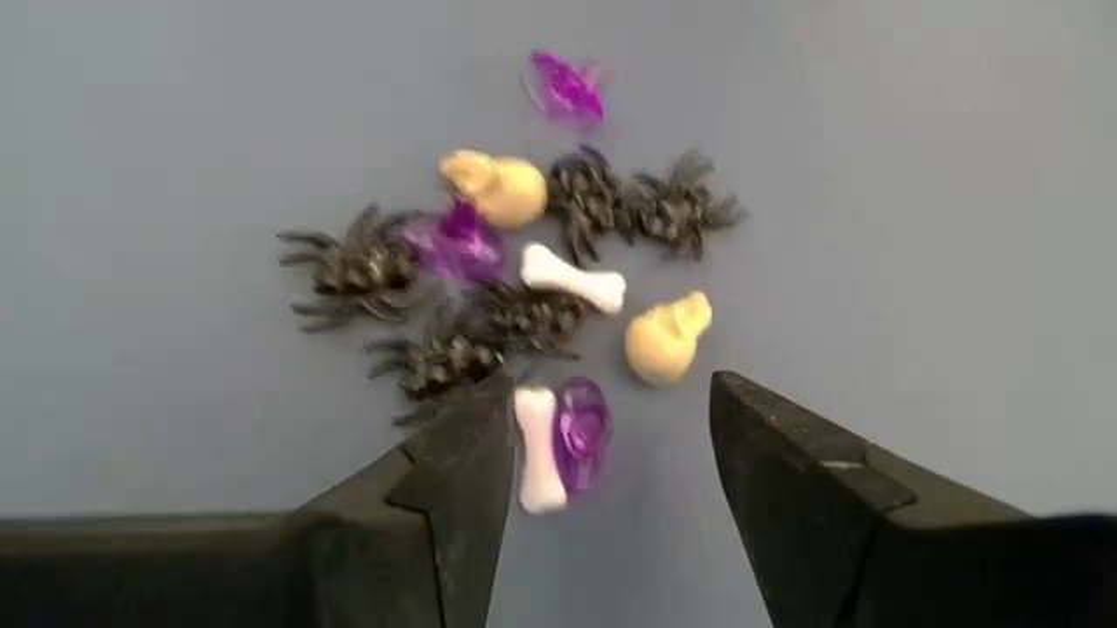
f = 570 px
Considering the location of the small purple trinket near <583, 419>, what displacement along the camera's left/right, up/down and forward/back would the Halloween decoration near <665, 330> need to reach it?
left: 0.7 inches, down: 0.7 inches, back: 0.1 inches
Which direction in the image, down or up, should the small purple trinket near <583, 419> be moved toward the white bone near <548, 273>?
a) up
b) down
a
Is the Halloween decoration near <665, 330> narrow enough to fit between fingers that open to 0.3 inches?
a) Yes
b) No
b
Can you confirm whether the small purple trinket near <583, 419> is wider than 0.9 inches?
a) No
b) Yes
a
